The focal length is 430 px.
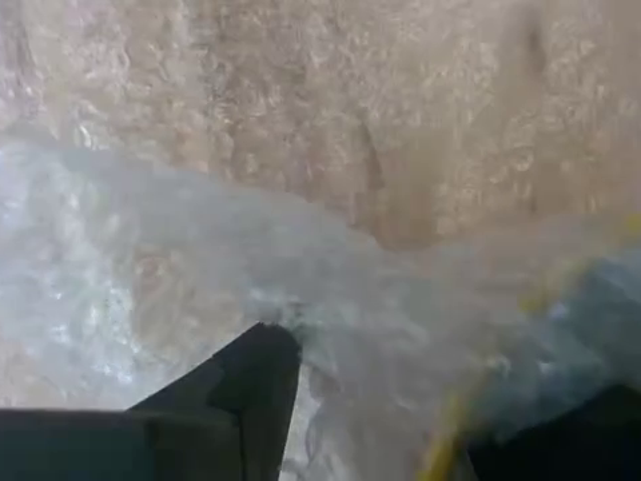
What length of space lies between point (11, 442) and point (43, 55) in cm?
13.9

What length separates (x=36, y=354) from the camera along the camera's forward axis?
0.459 feet

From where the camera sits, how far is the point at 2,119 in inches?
5.33

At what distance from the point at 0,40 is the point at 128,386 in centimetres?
11.6

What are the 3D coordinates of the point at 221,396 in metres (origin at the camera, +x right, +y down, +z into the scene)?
(-0.014, 0.022, 0.060)

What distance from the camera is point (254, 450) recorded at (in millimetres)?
63

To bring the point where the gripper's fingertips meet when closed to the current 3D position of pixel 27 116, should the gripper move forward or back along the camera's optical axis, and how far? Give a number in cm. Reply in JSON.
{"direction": "forward", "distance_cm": 2.7}

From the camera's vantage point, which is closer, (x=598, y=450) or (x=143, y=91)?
(x=598, y=450)

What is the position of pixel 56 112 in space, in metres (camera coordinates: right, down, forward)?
(-0.083, -0.040, 0.137)

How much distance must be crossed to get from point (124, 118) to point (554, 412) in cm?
13.9

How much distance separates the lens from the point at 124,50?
0.137m

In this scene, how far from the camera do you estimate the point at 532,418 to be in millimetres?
65

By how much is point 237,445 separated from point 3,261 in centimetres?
12.4

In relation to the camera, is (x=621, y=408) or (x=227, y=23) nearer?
(x=621, y=408)

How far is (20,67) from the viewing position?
135mm

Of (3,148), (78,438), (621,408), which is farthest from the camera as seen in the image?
(3,148)

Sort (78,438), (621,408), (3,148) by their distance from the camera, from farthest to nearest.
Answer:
(3,148) → (621,408) → (78,438)

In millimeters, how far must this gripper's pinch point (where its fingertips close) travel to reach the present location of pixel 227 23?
103

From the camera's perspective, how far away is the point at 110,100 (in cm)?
13.8

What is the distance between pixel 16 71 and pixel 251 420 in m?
0.137

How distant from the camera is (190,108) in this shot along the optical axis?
0.140m

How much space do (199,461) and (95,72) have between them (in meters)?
0.134

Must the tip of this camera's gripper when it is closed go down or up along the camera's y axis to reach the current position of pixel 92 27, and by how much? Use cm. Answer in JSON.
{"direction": "up", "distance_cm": 8.6}

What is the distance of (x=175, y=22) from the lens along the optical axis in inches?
5.44

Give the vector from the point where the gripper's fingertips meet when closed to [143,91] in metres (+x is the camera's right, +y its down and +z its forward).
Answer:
(-0.068, -0.066, 0.029)

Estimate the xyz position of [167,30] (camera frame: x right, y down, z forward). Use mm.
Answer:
(-49, -67, 138)

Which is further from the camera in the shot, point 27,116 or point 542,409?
point 27,116
